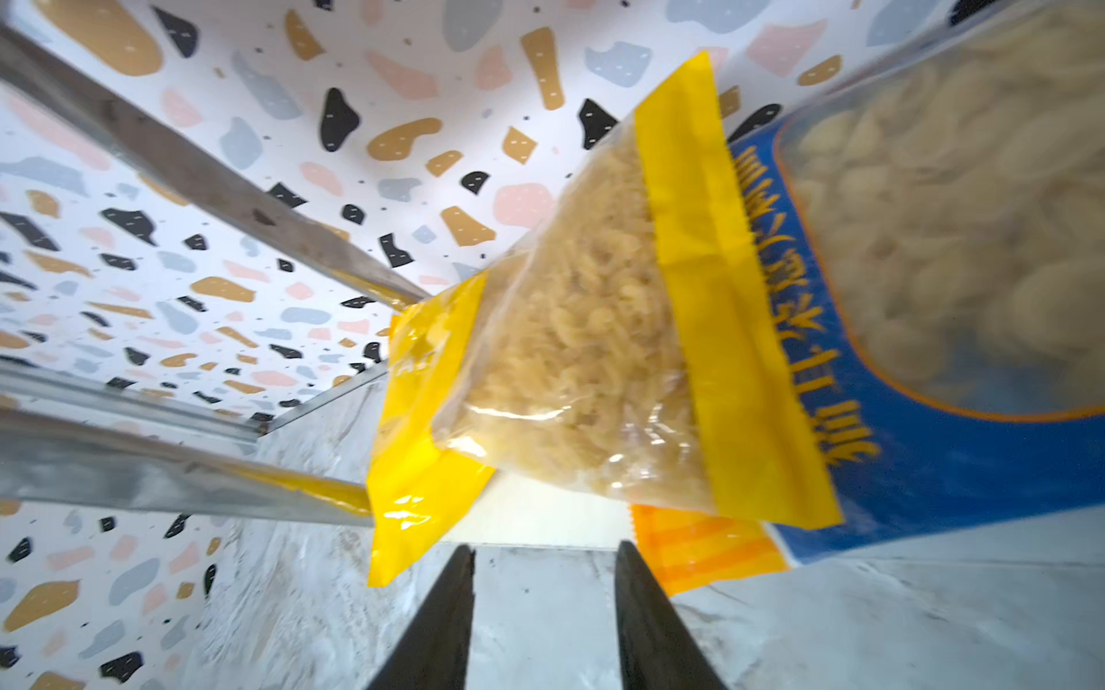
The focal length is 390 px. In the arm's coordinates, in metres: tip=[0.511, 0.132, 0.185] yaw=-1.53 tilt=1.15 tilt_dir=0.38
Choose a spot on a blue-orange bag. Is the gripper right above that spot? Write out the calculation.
Blue-orange bag: at (933, 466)
Spot straight below the gripper: (678, 580)
Error right in the image: about 0.085 m
Error up in the image: about 0.019 m
Image right, in the arm's axes = (cos(yaw), sin(yaw)) = (cos(-1.53), sin(-1.53)) = (0.041, -0.999)
Image up, in the arm's axes = (-sin(yaw), cos(yaw)) = (0.999, 0.041)
Move = error right * image right + error up * image up = 0.085 * (0.041, -0.999) + 0.019 * (0.999, 0.041) = (0.022, -0.084) m
Target = tip + move = (0.511, 0.132) + (0.022, -0.084) = (0.533, 0.048) m
Length of the move = sqrt(0.022^2 + (-0.084)^2) = 0.087 m
Lined up (within 0.02 m)? 0.087 >= 0.02, so no
